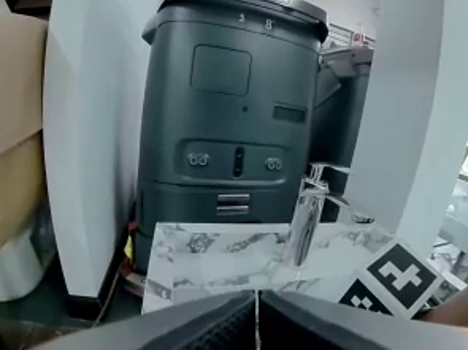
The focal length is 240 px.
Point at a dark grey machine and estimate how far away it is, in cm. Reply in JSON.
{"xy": [232, 122], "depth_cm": 65.7}
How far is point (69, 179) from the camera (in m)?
0.506
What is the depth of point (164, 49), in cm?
58.3
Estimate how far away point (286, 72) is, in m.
0.672
